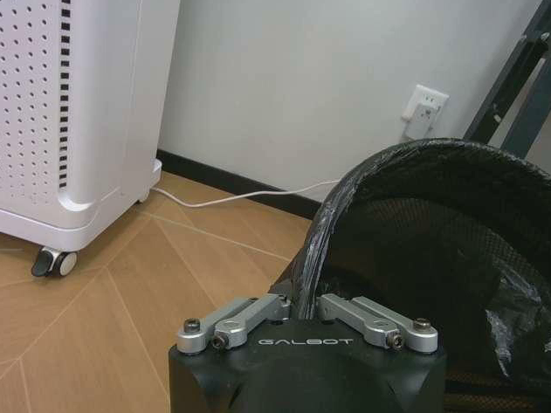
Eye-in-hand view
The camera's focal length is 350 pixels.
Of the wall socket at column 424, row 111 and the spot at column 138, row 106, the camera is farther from the wall socket at column 424, row 111.
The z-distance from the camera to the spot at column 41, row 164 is 46.5 cm.
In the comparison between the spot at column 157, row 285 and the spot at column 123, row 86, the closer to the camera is the spot at column 123, row 86.
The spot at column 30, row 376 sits 41.0 cm from the camera.
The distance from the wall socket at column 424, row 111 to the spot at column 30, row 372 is 88.1 cm.
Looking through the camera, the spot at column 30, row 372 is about 41.4 cm away.
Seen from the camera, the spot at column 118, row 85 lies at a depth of 49.0 cm.
